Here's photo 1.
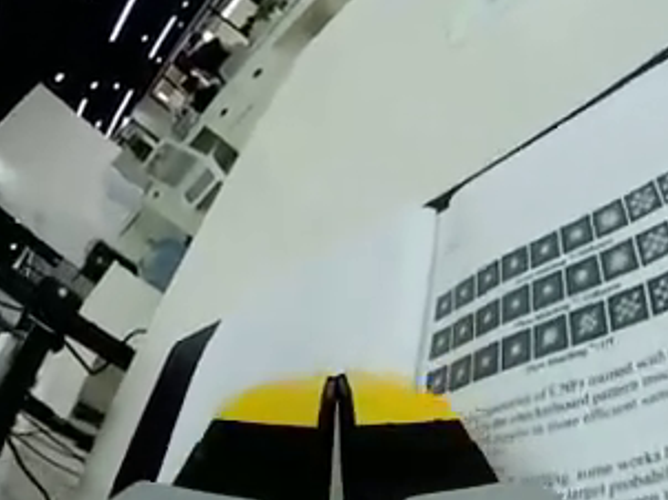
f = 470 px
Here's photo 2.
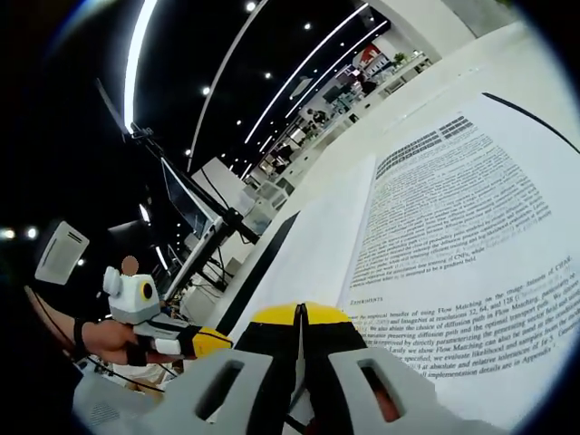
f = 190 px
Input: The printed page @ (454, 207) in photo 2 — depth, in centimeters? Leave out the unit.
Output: 8.6
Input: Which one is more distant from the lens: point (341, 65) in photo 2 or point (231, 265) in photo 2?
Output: point (341, 65) in photo 2
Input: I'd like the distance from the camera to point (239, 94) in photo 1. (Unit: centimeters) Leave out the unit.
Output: 251.3
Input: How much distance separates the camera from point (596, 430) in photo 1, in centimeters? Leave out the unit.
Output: 8.0
